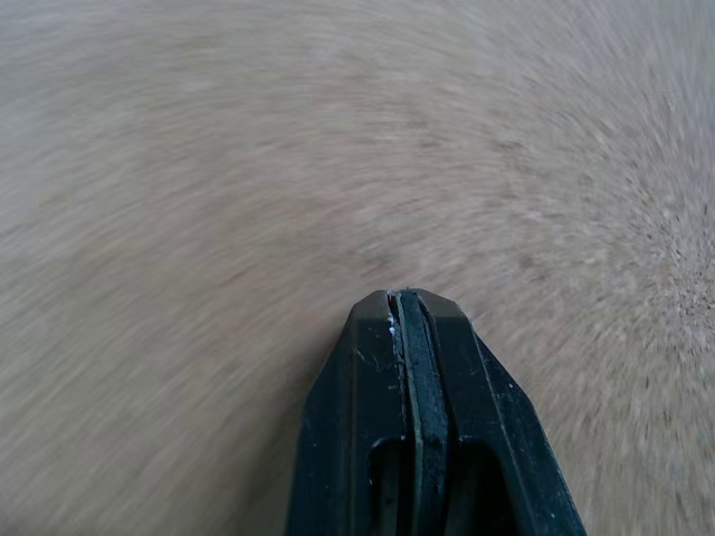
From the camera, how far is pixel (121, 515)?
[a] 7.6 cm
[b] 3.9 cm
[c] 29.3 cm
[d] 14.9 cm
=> a
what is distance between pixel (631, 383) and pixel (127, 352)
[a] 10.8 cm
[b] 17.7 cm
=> a
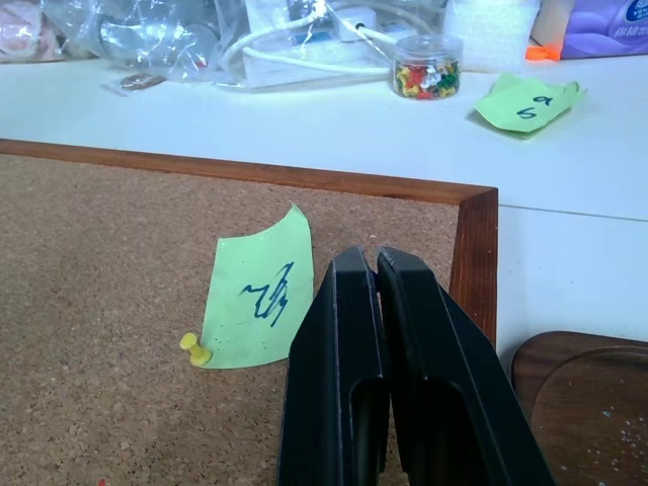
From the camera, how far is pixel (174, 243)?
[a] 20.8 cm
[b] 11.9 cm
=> a
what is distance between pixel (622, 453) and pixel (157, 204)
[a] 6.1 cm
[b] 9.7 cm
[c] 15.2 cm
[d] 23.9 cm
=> d
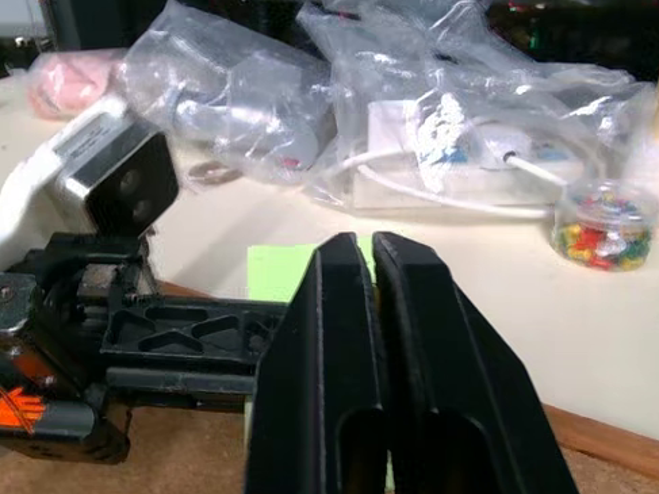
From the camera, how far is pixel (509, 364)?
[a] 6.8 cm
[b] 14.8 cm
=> a
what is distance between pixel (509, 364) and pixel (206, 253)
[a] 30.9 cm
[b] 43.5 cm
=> a
